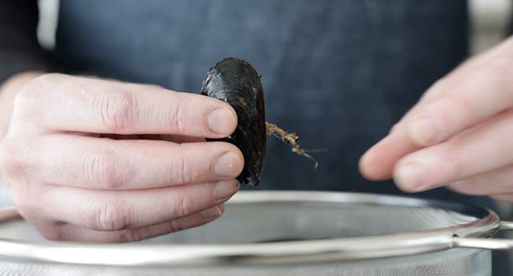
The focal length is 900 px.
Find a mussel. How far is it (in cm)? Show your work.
Position in the image: (249, 114)
Edge pixels: (223, 59), (261, 177)
Apparent span = sqrt((261 - 223)^2 + (177 - 59)^2) = 124 px
Actual span: about 5.2 cm
Distance from the camera = focal length * actual span / apparent span = 900 * 5.2 / 124 = 37.7 cm
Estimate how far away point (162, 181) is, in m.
0.361
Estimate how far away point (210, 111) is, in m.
0.355
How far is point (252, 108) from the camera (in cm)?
37.5
